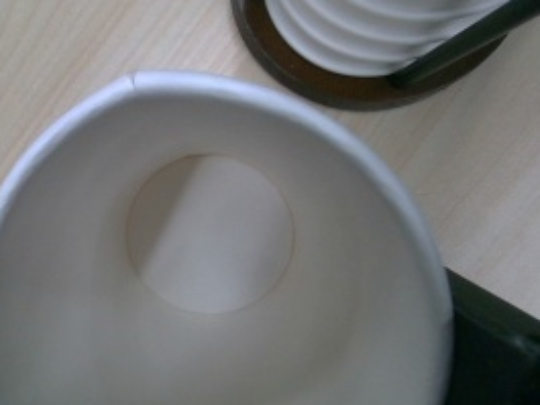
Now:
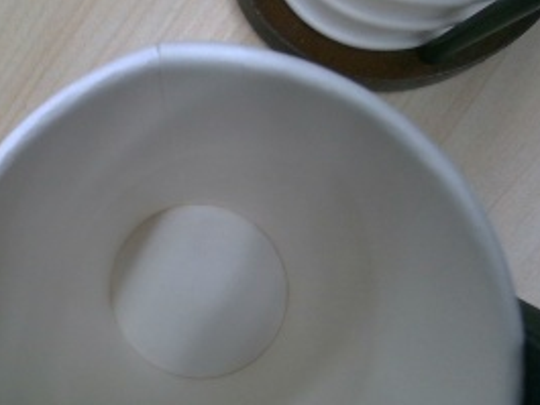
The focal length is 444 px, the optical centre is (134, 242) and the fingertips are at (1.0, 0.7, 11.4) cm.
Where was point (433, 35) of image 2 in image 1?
[400, 66]
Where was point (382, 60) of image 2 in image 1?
[358, 84]
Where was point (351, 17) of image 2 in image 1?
[331, 48]
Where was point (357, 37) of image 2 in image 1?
[337, 65]
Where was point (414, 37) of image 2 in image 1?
[384, 67]
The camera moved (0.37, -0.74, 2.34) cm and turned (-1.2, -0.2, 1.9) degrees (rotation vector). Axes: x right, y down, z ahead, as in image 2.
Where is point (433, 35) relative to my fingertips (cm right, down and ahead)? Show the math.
Same point in image 1: (400, 66)
Lens distortion: small
Corrected for the turn = (400, 66) rotated by (1.2, 0.2, -1.9) degrees = (398, 46)
Parallax in x = 398 − 433 = -35 px
Pixels from centre = 398 − 134 = 264 px
Depth = (focal length × move right − pixels from centre × move ahead) ÷ parallax = (444 × 0.37 − 264 × 2.34) ÷ (-35) = (164.28 − 617.76) ÷ (-35) = -453.48 ÷ (-35) = 13.0 cm
Right of the camera = (x − centre x) × depth ÷ focal length = (433 − 134) × 13.0 ÷ 444 = 8.8 cm
Down from the camera = (y − centre y) × depth ÷ focal length = (35 − 242) × 13.0 ÷ 444 = -6.1 cm
Offset = (right, down, depth) − fingertips = (8.8, -6.1, 13.0) − (1.0, 0.7, 11.4) = (7.8, -6.8, 1.6) cm
If I closed now, would that point be between the fingertips? no
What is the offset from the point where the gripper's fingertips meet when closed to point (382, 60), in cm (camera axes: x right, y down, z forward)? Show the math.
Same point in image 1: (358, 84)
Lens distortion: small
Corrected for the turn = (358, 84) rotated by (1.2, 0.2, -1.9) degrees = (356, 66)
Parallax in x = 356 − 382 = -26 px
Pixels from centre = 356 − 134 = 222 px
Depth = (focal length × move right − pixels from centre × move ahead) ÷ parallax = (444 × 0.37 − 222 × 2.34) ÷ (-26) = (164.28 − 519.48) ÷ (-26) = -355.2 ÷ (-26) = 13.7 cm
Right of the camera = (x − centre x) × depth ÷ focal length = (382 − 134) × 13.7 ÷ 444 = 7.7 cm
Down from the camera = (y − centre y) × depth ÷ focal length = (60 − 242) × 13.7 ÷ 444 = -5.6 cm
Offset = (right, down, depth) − fingertips = (7.7, -5.6, 13.7) − (1.0, 0.7, 11.4) = (6.7, -6.3, 2.3) cm
If I closed now, would that point be between the fingertips? no
